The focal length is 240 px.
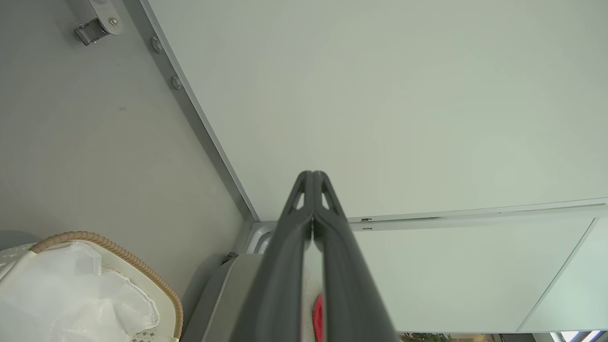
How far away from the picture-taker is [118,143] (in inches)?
20.53

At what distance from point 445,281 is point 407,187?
53.6 cm

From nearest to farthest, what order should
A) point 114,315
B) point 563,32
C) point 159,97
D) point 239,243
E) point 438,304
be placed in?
point 114,315, point 563,32, point 159,97, point 239,243, point 438,304

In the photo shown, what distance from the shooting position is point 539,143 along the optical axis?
612 millimetres

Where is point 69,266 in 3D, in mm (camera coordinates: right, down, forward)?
(-332, 135, 324)

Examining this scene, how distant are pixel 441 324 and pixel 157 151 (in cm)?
148.6

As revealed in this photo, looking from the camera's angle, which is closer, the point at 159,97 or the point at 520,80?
the point at 520,80

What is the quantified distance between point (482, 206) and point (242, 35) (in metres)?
0.87

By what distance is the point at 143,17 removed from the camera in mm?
632

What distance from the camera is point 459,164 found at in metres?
0.70

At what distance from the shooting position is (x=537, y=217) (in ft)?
2.42

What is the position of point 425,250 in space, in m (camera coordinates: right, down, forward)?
(0.468, 0.307, 0.910)

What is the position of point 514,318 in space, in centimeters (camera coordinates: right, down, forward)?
(102.0, 70.8, 107.5)

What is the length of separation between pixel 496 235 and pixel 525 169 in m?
0.28

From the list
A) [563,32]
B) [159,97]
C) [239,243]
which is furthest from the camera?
[239,243]

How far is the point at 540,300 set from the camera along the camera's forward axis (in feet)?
3.18

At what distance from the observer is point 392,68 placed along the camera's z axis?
595 millimetres

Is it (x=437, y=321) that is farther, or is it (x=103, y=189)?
(x=437, y=321)

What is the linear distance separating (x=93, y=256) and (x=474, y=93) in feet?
2.66

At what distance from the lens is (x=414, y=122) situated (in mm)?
658

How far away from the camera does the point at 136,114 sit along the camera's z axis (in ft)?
1.89

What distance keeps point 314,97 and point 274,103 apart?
11.6cm
